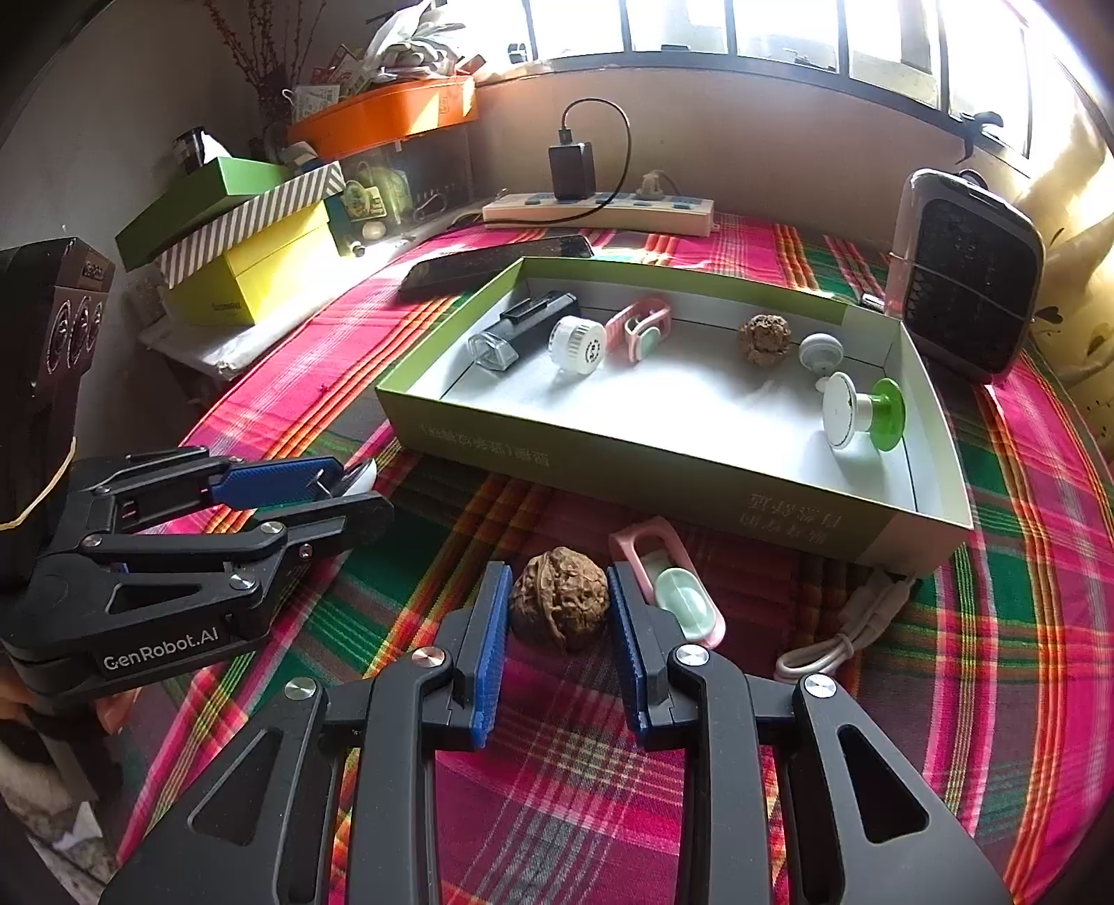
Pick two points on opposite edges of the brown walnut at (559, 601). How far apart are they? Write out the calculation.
Actual span ≈ 2.7 cm
Endpoints: (545, 647), (575, 551)
Span in pixels = √((575 - 545)² + (647 - 551)²) = 101 px
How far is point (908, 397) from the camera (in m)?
0.159
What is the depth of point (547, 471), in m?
0.161
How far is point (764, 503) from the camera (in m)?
0.125
